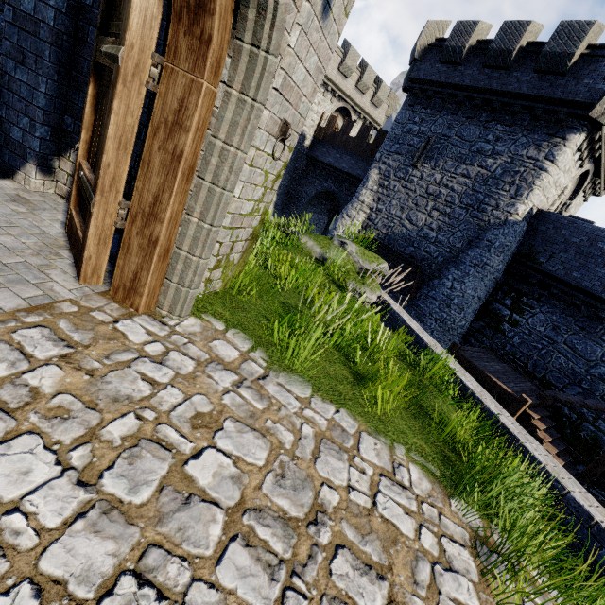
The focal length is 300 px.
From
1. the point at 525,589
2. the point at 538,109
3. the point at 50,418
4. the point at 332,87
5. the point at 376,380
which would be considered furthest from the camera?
the point at 332,87

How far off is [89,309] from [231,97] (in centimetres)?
228

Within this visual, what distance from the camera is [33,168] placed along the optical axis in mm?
4250

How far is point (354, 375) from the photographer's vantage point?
13.2 feet

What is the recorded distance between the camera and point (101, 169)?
259 cm

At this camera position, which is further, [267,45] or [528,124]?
[528,124]

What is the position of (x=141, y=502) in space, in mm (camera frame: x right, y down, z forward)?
(-913, 1133, 1714)

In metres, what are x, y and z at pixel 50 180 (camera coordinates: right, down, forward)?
(-3.74, -1.82, 4.50)

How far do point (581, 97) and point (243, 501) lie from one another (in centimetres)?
1903

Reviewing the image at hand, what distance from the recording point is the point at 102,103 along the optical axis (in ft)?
9.94

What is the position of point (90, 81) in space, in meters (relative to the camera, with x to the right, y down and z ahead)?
(-2.18, -2.27, 3.11)

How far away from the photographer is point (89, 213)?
283 centimetres

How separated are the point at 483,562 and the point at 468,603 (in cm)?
46

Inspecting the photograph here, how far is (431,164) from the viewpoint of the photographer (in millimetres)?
17547

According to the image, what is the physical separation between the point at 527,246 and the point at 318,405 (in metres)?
17.1

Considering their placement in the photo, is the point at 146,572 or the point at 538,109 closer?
the point at 146,572

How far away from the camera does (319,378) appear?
3600mm

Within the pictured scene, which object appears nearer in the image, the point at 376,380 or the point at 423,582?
the point at 423,582

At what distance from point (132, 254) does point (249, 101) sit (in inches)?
69.4

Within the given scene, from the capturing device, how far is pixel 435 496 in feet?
9.11

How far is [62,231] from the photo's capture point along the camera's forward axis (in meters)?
3.80

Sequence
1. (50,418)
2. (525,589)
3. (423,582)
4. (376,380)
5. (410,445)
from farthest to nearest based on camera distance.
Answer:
1. (376,380)
2. (410,445)
3. (525,589)
4. (423,582)
5. (50,418)

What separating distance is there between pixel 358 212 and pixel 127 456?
20.6 m
